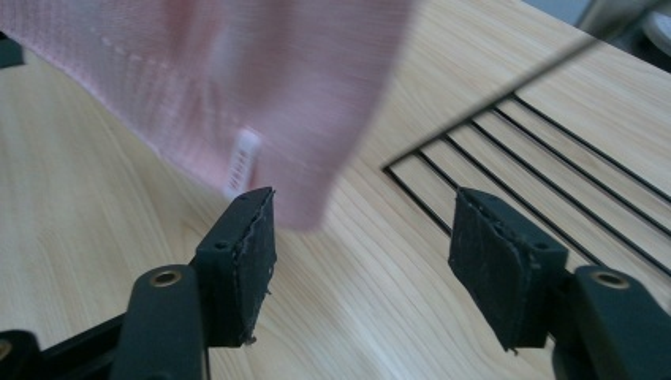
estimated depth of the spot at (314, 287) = 20.4 cm
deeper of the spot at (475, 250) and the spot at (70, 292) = The spot at (70, 292)
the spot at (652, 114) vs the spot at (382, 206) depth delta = 7.2 cm
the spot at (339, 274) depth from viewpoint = 21.0 cm
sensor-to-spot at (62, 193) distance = 23.5 cm
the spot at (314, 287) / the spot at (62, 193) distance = 18.6 cm
